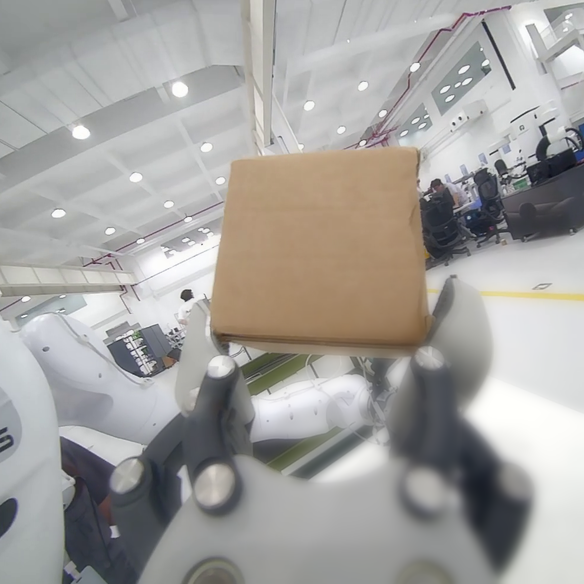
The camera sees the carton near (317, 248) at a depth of 10.9 centimetres.
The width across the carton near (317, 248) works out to 7.9 centimetres.
